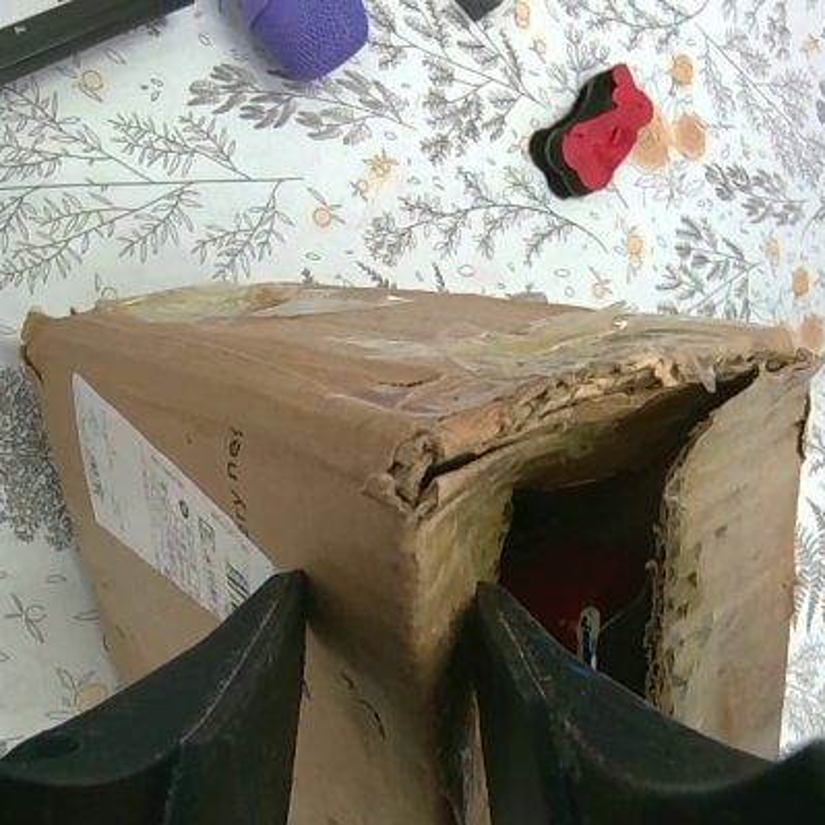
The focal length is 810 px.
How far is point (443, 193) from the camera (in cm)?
40.4
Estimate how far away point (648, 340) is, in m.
0.142
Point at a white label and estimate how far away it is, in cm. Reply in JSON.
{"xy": [149, 505], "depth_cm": 21.0}
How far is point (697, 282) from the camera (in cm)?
51.1
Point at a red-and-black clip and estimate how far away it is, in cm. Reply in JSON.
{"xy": [586, 145], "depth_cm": 42.8}
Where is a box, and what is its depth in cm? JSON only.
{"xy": [346, 435], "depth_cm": 12.0}
